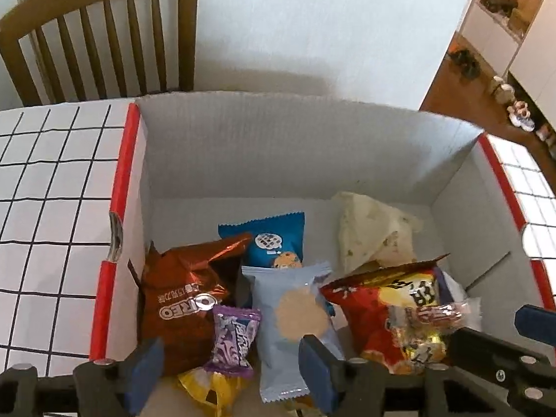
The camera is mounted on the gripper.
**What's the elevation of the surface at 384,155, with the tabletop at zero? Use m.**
0.062 metres.

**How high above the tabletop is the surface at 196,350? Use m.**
0.045 metres.

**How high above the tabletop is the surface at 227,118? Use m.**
0.089 metres.

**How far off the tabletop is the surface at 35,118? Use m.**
0.000 metres.

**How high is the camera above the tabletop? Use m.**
0.264 metres.

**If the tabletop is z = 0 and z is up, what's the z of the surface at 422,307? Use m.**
0.066 metres.

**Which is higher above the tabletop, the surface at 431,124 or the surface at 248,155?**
The surface at 431,124.

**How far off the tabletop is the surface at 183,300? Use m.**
0.053 metres.

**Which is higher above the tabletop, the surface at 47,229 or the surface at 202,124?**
The surface at 202,124.

